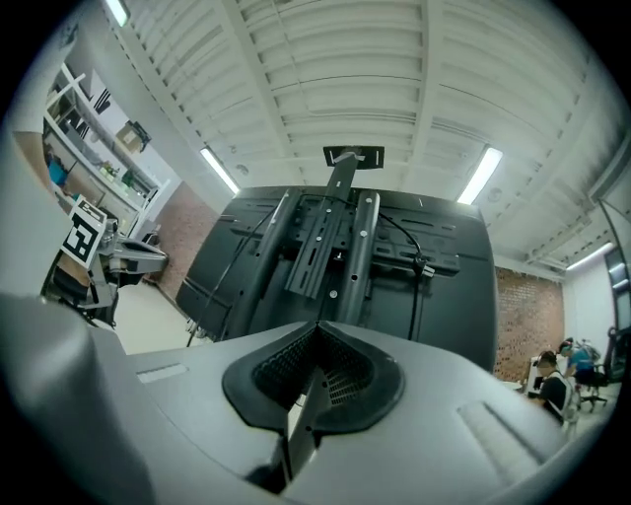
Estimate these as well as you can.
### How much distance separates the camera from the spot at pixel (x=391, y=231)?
0.329 m

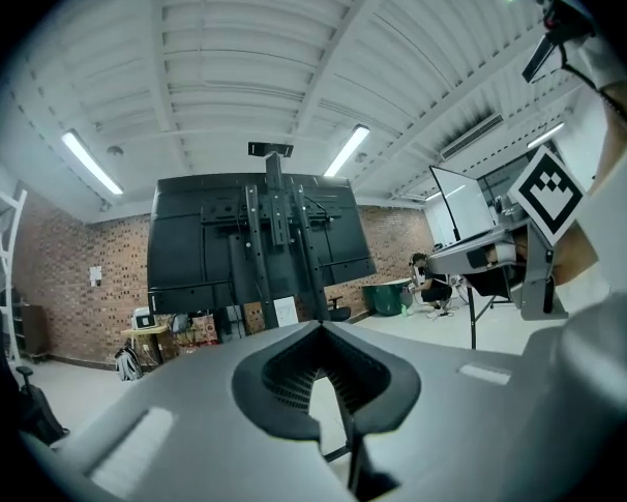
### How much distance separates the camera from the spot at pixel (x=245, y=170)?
2.263 m

